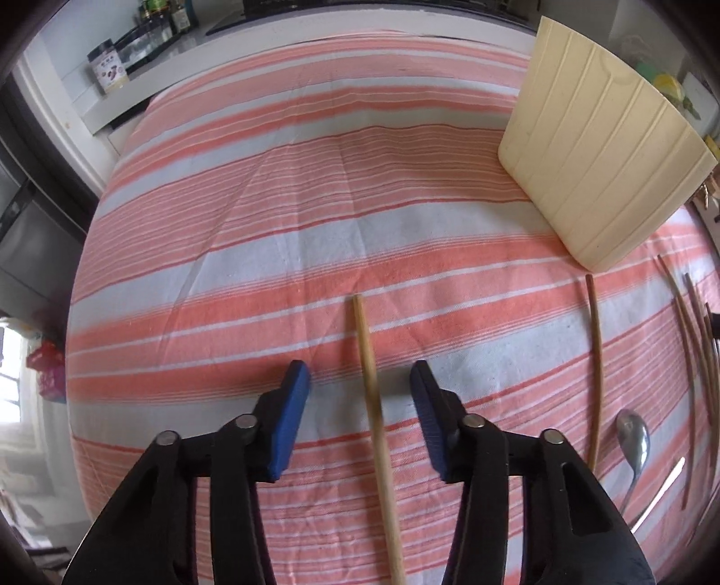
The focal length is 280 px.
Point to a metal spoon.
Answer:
(632,446)

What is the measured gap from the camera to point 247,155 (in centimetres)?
17.5

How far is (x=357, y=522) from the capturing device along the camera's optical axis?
9.5 centimetres

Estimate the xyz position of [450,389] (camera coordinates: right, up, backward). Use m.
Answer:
(0.042, -0.041, -0.116)

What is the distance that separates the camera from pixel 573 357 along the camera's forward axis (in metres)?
0.118

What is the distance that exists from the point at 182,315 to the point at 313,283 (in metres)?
0.076

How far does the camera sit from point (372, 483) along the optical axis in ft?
0.336

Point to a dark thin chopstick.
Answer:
[596, 360]

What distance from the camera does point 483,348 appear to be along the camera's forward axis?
12.2cm

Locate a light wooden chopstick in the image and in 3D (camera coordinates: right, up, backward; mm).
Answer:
(371, 383), at (6, -37, -117)

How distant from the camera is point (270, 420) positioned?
76 millimetres

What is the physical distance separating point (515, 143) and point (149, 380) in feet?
0.896

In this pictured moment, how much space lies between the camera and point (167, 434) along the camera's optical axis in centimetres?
6.3

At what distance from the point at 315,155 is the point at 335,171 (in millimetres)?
23

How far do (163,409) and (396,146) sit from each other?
0.219 meters

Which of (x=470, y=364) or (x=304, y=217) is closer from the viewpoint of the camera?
(x=470, y=364)

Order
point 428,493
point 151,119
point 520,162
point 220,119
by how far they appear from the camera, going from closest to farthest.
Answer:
point 428,493
point 520,162
point 220,119
point 151,119

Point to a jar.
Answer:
[110,72]

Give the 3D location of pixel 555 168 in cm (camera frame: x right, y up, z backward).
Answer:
(12.3, 8.0, -12.6)

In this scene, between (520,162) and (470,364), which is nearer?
(470,364)

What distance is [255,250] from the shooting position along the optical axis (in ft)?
0.470
